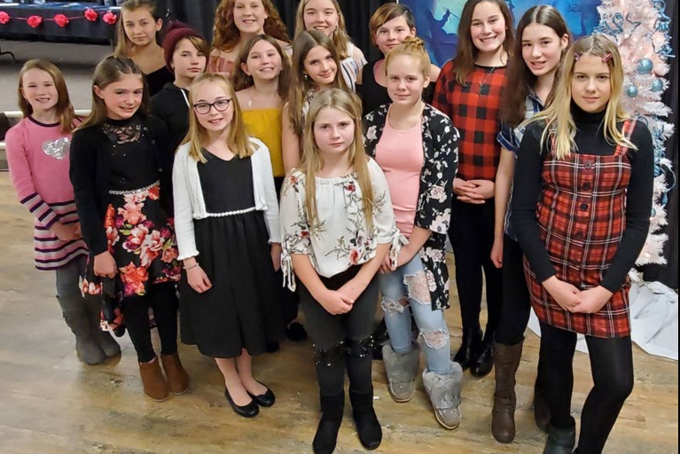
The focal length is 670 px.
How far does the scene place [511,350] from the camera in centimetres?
208

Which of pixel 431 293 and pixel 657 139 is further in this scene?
pixel 657 139

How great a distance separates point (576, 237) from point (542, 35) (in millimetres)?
555

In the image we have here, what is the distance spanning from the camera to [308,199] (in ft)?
6.23

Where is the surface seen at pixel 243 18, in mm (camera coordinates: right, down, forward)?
(-348, -750, 2436)

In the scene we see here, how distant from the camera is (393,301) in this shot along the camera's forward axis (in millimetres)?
2227

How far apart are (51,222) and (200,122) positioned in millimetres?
752

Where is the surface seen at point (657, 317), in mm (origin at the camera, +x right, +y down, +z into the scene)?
(1327, 380, 2809)

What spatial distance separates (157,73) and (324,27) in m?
0.68

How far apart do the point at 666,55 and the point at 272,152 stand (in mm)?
1632

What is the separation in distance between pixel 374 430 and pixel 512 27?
4.43 feet

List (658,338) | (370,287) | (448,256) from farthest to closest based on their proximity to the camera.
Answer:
(448,256), (658,338), (370,287)

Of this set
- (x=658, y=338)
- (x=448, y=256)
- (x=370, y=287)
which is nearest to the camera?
(x=370, y=287)

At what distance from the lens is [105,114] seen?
6.85 feet

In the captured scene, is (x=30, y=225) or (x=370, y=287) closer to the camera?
(x=370, y=287)

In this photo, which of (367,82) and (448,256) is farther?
(448,256)

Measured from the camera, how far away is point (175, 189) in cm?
205

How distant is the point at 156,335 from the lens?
287 cm

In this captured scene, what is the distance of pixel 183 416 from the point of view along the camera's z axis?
2352 millimetres

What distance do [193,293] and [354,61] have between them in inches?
39.9

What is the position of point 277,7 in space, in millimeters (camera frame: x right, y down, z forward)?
(-342, -1192, 3687)

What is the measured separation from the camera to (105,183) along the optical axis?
2.11 m

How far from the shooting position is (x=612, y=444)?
6.93ft
